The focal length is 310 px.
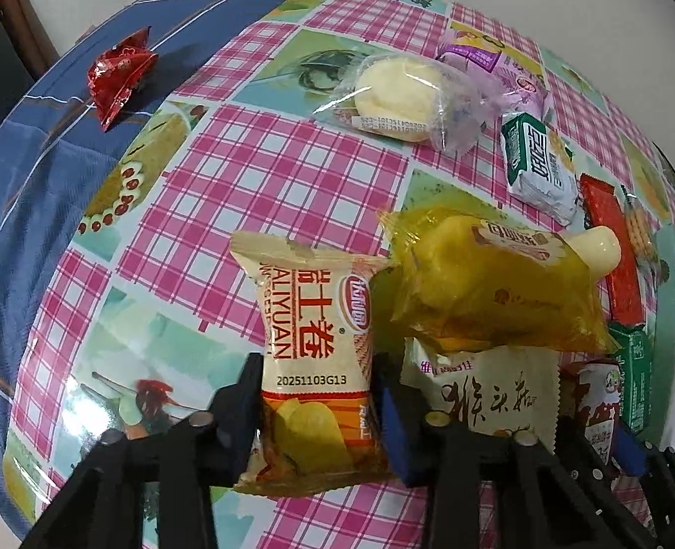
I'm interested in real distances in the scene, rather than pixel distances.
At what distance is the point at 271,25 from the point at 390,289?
0.256 m

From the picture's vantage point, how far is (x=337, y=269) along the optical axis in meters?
0.096

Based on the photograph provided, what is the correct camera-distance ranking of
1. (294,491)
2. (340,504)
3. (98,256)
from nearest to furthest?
(294,491), (340,504), (98,256)

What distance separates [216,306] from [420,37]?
0.927ft

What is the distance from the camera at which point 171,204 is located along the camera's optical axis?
142mm

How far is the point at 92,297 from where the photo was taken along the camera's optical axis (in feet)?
0.397

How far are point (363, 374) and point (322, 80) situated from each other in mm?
188

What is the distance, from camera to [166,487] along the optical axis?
45 mm

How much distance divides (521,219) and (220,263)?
0.568ft

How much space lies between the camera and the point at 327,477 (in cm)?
8.3

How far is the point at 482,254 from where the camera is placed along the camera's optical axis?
0.334ft

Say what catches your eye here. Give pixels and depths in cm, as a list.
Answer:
- beige snack packet [315,365]: 8.9 cm
- checked tablecloth [267,181]: 15.1 cm

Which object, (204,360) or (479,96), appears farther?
(479,96)

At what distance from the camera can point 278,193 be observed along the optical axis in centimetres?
14.9

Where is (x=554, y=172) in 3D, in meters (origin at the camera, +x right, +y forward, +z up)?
(0.137, 0.148, 0.064)

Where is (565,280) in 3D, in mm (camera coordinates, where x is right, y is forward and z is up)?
(90, 95, -1)

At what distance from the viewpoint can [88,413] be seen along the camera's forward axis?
4.01 inches

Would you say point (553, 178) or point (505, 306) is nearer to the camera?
point (505, 306)
